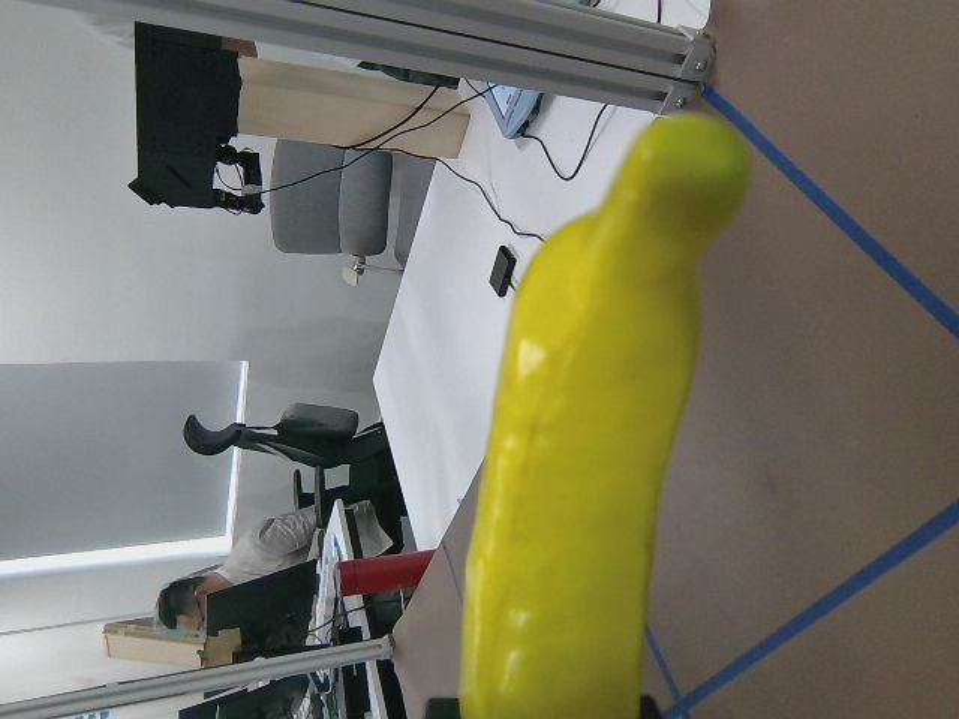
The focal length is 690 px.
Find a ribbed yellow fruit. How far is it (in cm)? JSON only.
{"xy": [604, 325], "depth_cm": 11.9}
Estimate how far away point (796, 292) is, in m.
0.497
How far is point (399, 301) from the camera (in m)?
1.631
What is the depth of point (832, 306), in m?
0.471
